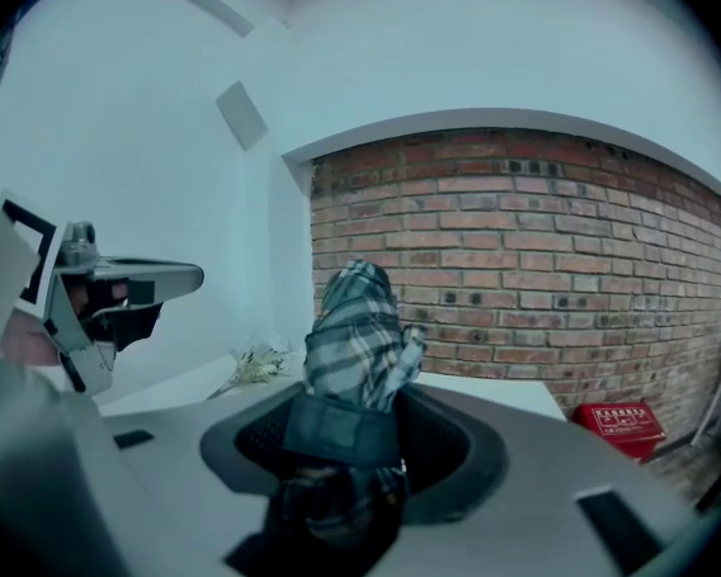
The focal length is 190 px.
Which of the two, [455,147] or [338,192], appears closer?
[455,147]

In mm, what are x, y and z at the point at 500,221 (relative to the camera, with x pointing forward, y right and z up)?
(498, 428, 202)

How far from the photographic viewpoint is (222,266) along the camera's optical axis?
0.562 metres

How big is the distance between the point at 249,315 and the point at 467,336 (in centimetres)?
76.4

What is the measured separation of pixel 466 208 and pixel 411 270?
262 mm

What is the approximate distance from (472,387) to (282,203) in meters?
0.774

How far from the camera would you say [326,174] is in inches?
27.12

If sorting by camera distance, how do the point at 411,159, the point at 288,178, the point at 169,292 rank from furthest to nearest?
1. the point at 288,178
2. the point at 411,159
3. the point at 169,292

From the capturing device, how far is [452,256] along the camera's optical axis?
56.6cm

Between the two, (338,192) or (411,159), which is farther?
(338,192)

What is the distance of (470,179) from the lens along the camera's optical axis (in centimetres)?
51.3

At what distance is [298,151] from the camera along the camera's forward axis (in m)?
0.571

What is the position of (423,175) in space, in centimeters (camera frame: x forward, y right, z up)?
(56.5, 21.0, 37.0)

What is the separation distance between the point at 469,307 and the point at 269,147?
2.802 feet

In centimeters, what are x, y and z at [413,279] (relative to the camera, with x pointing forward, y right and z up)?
(61.8, 17.3, 2.9)

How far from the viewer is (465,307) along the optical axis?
1.860ft

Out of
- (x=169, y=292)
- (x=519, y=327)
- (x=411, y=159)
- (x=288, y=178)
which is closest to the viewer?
(x=169, y=292)

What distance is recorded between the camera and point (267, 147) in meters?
0.535

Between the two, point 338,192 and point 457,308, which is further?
point 338,192

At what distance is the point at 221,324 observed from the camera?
1.826 feet

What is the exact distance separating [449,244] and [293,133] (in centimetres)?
65.5

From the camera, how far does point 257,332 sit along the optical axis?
0.637 metres

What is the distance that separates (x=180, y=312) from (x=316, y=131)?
0.714 metres
